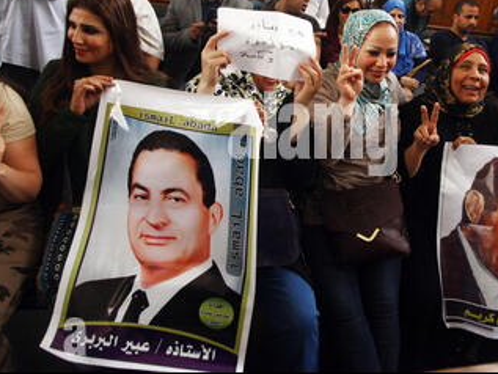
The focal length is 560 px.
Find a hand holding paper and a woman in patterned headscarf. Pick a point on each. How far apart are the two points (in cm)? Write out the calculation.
Hand holding paper: at (266, 41), depth ≈ 164.6 cm
Woman in patterned headscarf: at (354, 173), depth ≈ 187.1 cm
Difference in the image plane ≈ 47.9 cm
Depth difference = 187.1 − 164.6 = 22.5 cm
Total distance = √(difference in the image plane² + depth difference²) = √(47.9² + 22.5²) = 52.9 cm
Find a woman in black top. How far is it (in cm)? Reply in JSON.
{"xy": [424, 192], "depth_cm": 194.1}
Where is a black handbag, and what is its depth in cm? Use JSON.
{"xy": [57, 252], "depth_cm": 149.5}
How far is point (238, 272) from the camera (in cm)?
147.1
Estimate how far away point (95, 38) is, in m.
1.657
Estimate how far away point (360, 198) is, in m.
1.795
